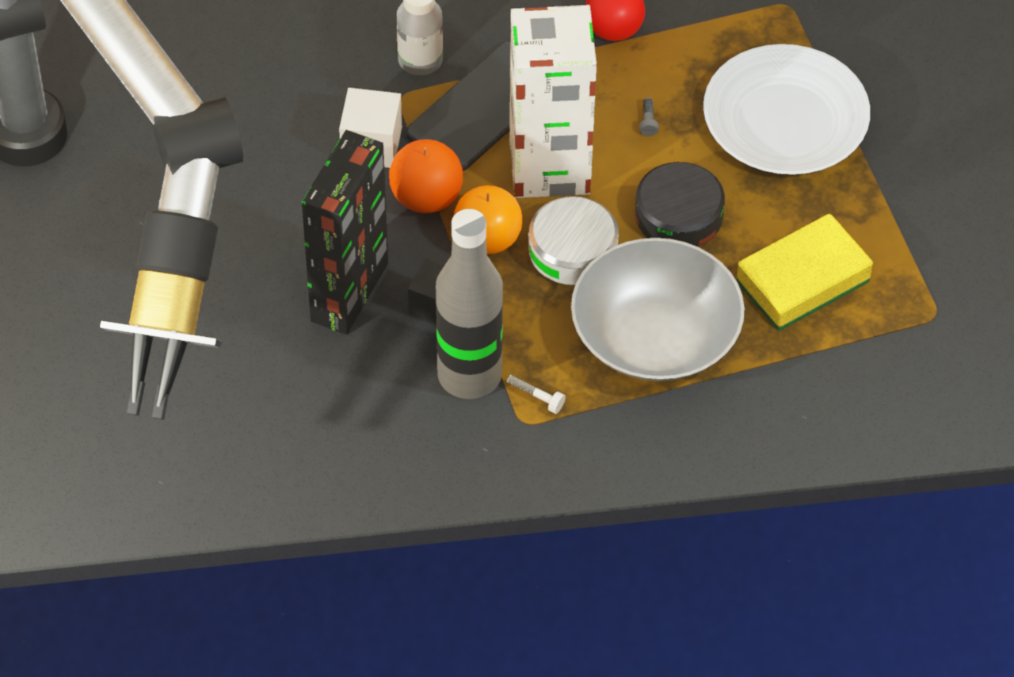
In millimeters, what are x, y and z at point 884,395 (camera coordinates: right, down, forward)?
(350, 53, 2967)

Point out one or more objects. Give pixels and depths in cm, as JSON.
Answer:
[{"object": "can", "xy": [569, 237], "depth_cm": 302.3}, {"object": "bolt", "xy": [649, 121], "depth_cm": 312.5}]

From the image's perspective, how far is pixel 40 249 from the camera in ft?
10.028

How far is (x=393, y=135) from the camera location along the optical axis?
121.32 inches

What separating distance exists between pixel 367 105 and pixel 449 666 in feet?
2.469

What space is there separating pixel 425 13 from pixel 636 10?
215 millimetres

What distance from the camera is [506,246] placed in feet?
9.949

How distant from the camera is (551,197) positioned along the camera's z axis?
3.094m

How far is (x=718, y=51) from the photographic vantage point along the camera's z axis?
3.202 m

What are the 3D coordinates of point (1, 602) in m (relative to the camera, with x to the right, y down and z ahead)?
(-0.570, 0.298, 3.599)

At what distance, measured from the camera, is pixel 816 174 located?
3.113m

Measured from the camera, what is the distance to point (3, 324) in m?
3.006

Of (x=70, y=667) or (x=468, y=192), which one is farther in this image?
(x=70, y=667)

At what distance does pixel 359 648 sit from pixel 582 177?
74.2cm

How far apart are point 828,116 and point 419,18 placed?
1.357 ft

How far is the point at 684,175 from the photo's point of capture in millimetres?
3067

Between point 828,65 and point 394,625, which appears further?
point 394,625

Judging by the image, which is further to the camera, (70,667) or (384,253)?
(70,667)
